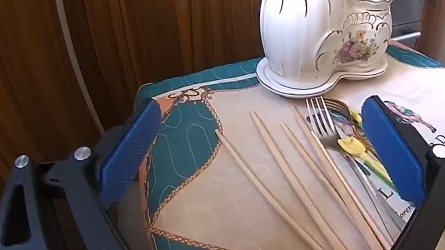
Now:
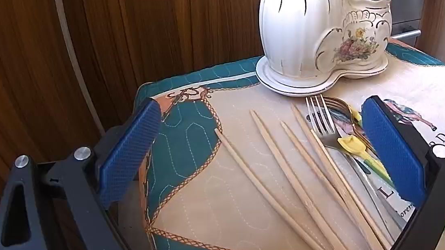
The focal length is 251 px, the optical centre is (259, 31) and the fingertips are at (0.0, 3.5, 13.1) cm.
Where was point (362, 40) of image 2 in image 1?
[362, 42]
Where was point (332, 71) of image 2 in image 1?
[332, 73]
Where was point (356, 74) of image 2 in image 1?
[356, 76]
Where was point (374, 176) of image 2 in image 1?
[374, 177]
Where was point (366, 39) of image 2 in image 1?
[366, 41]
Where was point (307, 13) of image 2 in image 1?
[308, 15]
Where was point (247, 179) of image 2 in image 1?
[247, 180]
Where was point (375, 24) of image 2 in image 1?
[375, 26]
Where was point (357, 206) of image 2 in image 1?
[356, 207]
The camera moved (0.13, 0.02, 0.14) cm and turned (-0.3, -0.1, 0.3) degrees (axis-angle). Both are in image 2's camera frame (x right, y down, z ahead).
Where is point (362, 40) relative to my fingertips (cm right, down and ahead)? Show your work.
In image 1: (362, 42)
Lens distortion: small
With the camera's turn undone = (362, 42) rotated by (0.3, 0.1, -0.3) degrees = (363, 40)
Shift in x = 363 - 362 = 1 px, too small to triangulate
Depth by eye: about 27.0 cm
Right of the camera: about 11.9 cm
Down from the camera: about 1.0 cm
From the fingertips = (right, down, depth) - fingertips = (11.9, 1.0, 27.0) - (0.0, 3.5, 13.1) = (11.9, -2.5, 13.9) cm
Between the fingers? no
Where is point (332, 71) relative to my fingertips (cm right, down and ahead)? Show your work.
In image 1: (332, 73)
Lens distortion: small
With the camera's turn undone = (332, 73) rotated by (0.3, 0.1, -0.3) degrees = (333, 71)
Shift in x = 333 - 332 = 1 px, too small to triangulate
Depth by eye: about 29.4 cm
Right of the camera: about 8.9 cm
Down from the camera: about 4.9 cm
From the fingertips = (right, down, depth) - fingertips = (8.9, 4.9, 29.4) - (0.0, 3.5, 13.1) = (8.9, 1.4, 16.3) cm
Between the fingers? no
